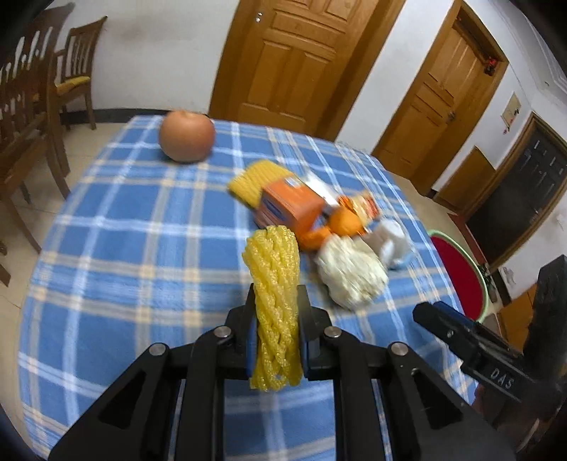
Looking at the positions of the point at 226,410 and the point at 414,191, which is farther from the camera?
the point at 414,191

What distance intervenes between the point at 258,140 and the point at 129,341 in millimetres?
337

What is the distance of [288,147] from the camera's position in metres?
0.36

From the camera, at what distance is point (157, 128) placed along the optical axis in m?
0.29

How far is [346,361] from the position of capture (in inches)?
2.38

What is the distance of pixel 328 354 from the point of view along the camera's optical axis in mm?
69

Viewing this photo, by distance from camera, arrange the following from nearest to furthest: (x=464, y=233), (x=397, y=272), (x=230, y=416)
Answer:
(x=230, y=416) < (x=397, y=272) < (x=464, y=233)

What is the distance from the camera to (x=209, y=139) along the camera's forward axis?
242 millimetres

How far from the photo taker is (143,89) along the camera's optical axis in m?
1.04

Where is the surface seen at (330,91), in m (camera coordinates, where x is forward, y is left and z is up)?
(1.423, -0.393, 1.137)

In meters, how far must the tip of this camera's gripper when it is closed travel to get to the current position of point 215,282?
0.07

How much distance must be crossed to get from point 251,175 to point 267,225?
75 mm

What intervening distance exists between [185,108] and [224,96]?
29.9 cm

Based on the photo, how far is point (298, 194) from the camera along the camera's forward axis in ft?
0.63

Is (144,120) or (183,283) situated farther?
(144,120)

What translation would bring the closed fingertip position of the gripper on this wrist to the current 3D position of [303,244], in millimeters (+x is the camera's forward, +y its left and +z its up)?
(82, -22, 25)

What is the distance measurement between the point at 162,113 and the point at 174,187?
1.50 m

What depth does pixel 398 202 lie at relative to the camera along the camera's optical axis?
366 millimetres

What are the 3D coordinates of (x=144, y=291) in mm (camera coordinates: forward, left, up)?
(143, 107, -44)

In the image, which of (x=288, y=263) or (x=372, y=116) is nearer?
(x=288, y=263)

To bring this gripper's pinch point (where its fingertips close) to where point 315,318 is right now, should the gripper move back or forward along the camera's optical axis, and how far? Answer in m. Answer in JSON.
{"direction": "back", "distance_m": 0.042}

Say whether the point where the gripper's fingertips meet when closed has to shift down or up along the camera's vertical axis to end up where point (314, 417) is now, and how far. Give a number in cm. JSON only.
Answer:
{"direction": "down", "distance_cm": 10.0}

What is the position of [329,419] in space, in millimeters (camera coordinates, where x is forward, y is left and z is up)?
(119, -37, -140)

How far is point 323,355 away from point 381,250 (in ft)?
0.43

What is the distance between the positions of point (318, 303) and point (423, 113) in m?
2.24

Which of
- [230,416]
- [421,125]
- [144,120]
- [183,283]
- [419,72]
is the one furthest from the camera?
[421,125]

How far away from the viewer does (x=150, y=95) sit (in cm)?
109.5
